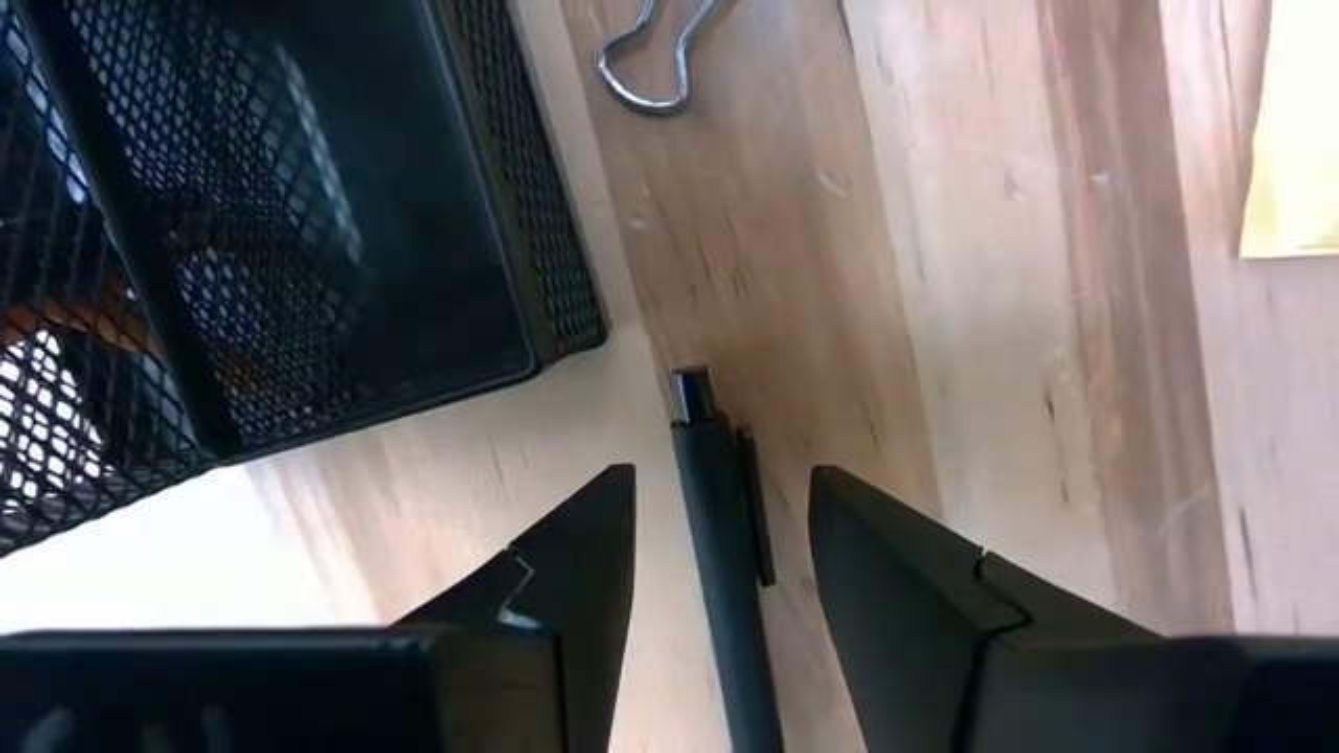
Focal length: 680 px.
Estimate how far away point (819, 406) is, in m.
0.115
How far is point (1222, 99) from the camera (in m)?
0.099
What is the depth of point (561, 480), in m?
0.124
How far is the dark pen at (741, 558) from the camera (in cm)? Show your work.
Actual size ≈ 1.3 cm
Edges: (699, 566), (769, 553)
Size in pixels = sqrt((769 - 699)^2 + (566 - 553)^2) = 71 px
Depth = focal length * actual size / size in pixels = 680 * 1.3 / 71 = 12.5 cm
